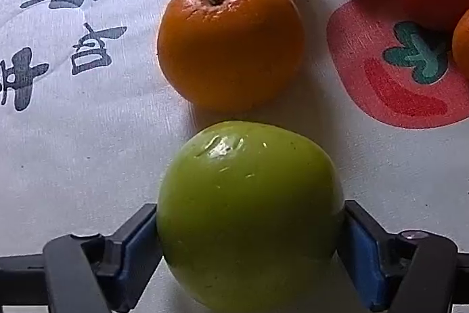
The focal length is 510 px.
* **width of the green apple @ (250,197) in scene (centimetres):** 4.8
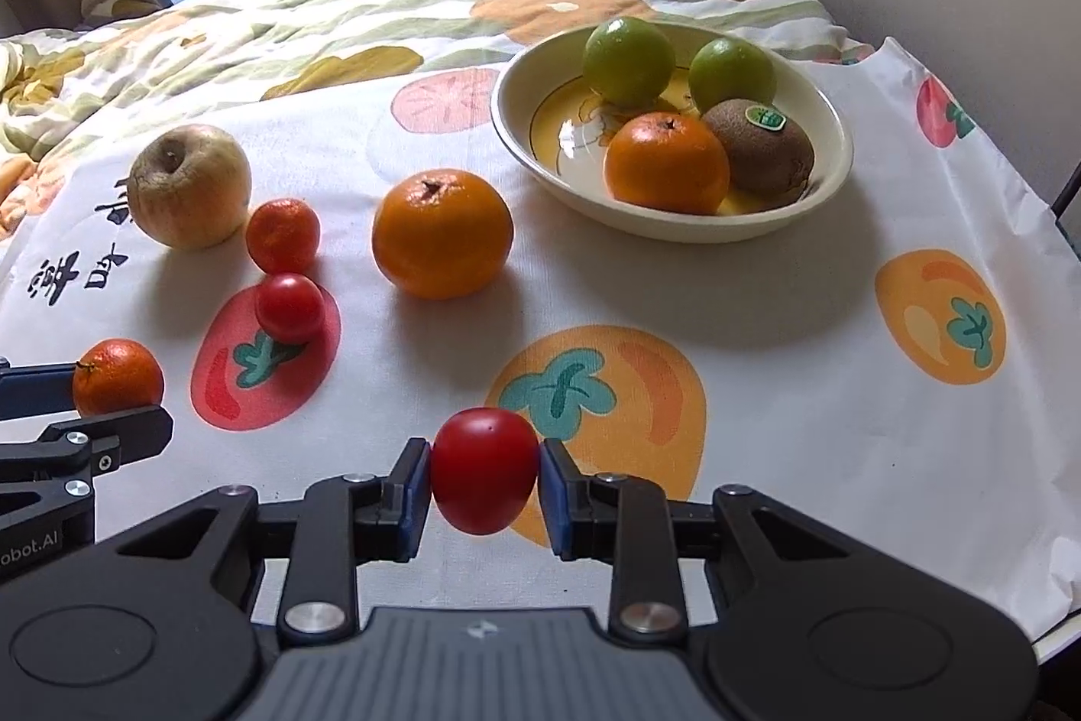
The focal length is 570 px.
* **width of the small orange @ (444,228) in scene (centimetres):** 5.9
